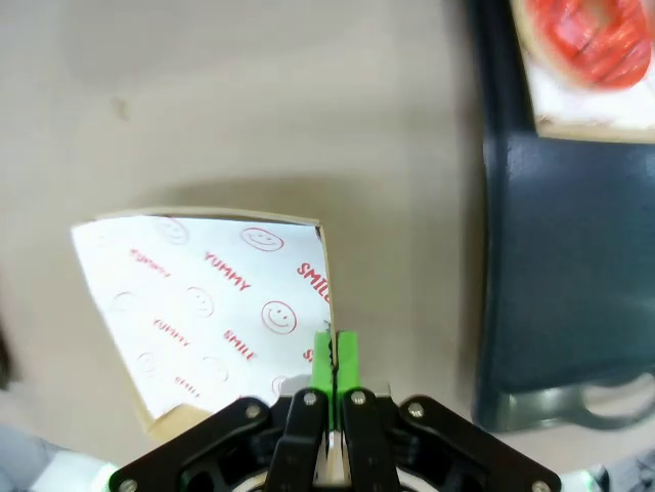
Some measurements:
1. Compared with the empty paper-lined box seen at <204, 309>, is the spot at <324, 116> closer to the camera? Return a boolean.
False
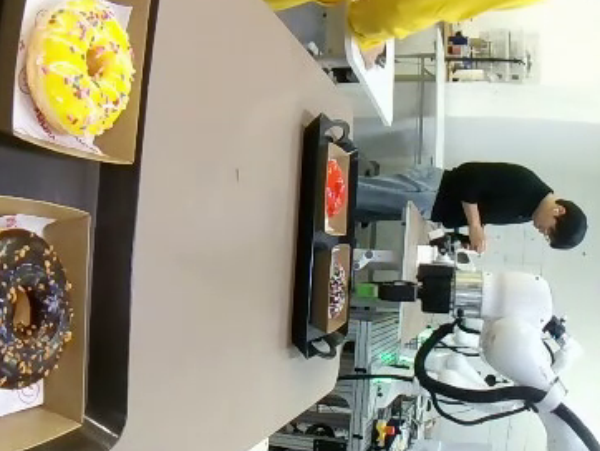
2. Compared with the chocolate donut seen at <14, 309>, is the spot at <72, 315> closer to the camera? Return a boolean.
False
